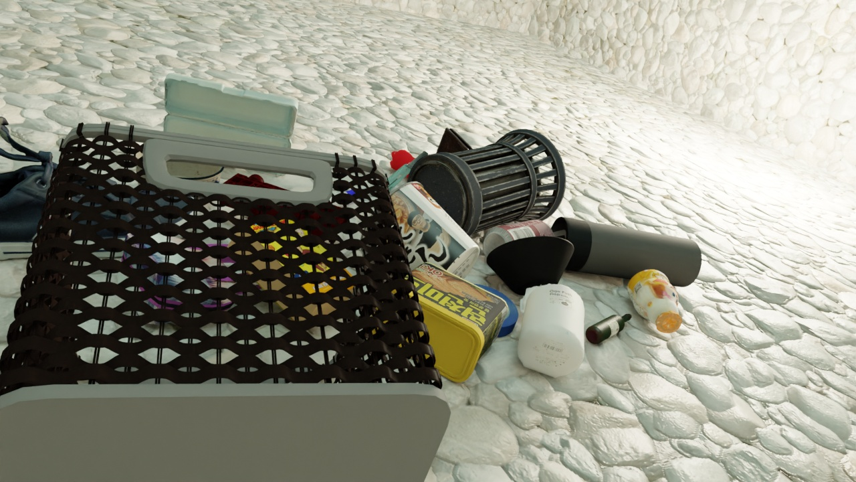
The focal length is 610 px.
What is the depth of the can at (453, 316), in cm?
71.6
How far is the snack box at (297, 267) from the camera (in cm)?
70.7
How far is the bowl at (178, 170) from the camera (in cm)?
85.3
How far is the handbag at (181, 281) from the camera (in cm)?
69.6
